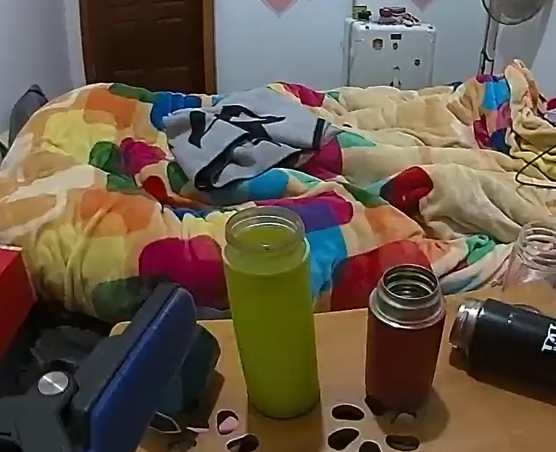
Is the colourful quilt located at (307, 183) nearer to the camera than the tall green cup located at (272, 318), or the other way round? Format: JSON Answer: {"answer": "tall green cup"}
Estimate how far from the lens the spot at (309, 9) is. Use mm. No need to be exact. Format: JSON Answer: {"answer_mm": 2056}
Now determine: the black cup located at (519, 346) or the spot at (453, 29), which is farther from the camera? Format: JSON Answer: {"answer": "spot at (453, 29)"}
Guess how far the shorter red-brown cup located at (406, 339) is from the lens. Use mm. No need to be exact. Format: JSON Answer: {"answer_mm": 322}
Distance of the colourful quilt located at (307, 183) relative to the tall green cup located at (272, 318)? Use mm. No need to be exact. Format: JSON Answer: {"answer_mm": 521}
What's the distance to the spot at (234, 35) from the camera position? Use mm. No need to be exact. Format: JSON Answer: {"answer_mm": 2117}
